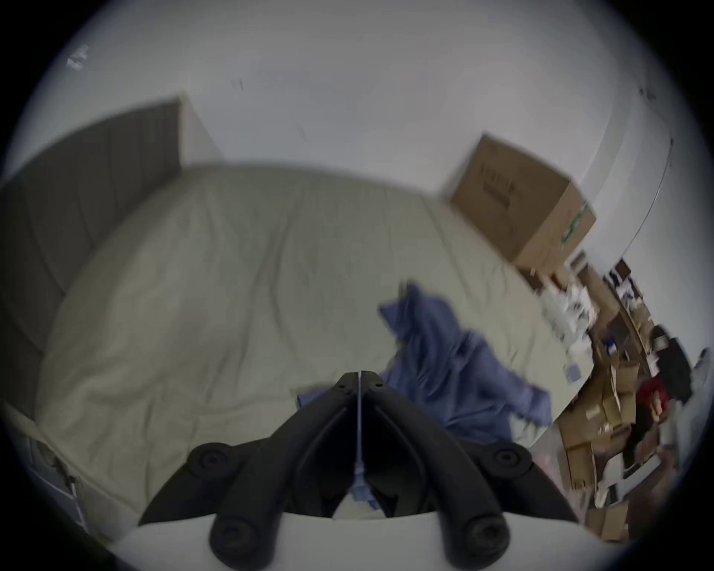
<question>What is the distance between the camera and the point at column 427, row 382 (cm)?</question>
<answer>28.9 centimetres</answer>
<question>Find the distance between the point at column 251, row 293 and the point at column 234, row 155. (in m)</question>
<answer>0.856 metres</answer>
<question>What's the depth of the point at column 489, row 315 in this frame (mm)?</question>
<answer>485 millimetres</answer>
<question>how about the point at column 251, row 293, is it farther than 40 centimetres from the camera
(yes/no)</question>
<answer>no</answer>
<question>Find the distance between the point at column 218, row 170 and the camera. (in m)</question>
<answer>0.618 metres</answer>
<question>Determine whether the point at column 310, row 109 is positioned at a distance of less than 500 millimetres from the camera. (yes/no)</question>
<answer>no</answer>
